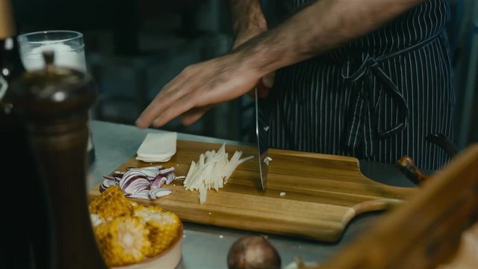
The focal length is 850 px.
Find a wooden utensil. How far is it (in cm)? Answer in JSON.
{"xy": [284, 196], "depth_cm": 114.2}
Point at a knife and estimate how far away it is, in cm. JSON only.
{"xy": [261, 141], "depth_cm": 114.4}
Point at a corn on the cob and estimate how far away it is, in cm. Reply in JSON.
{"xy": [122, 240], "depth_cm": 91.9}
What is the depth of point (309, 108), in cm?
141.9
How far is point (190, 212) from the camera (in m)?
1.10
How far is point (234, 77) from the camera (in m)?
1.19
